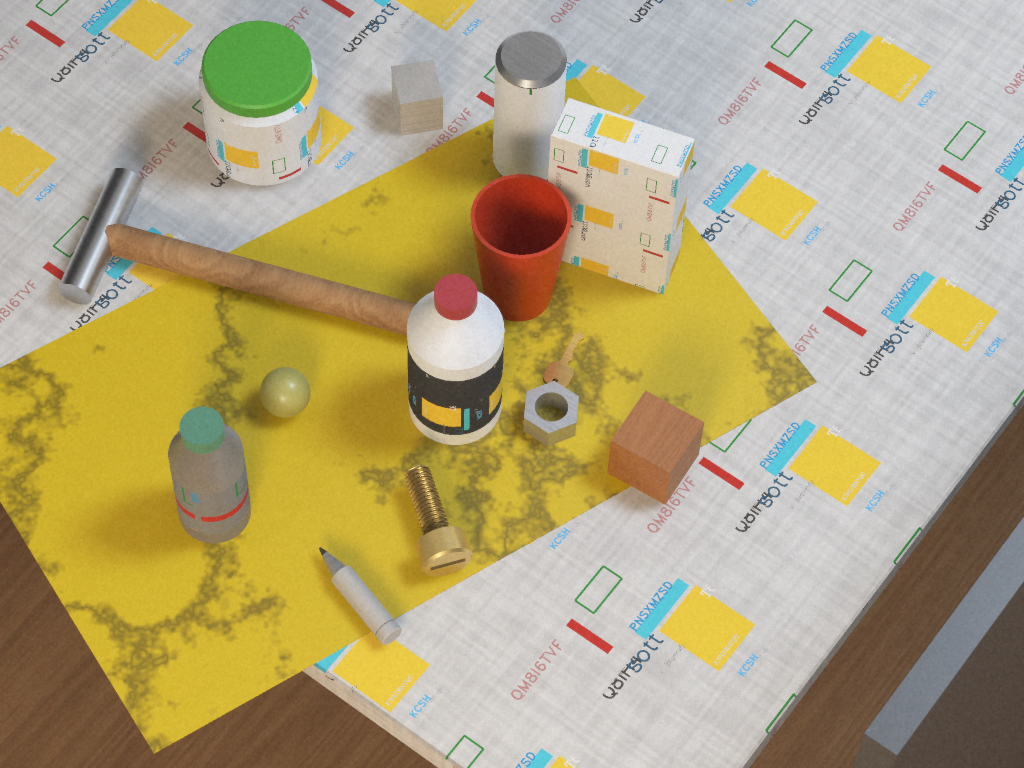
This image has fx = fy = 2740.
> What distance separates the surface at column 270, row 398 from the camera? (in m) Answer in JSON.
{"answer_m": 1.99}
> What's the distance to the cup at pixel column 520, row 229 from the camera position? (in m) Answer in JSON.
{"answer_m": 2.05}
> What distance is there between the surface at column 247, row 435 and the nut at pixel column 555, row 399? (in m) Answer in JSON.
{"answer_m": 0.23}
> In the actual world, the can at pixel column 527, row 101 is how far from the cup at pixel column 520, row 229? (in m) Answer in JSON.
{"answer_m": 0.10}
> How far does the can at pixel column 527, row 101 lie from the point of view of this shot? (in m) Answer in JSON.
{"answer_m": 2.02}
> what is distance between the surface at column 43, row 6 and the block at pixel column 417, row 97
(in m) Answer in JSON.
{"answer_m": 0.33}
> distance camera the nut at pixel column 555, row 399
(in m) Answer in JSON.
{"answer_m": 2.01}
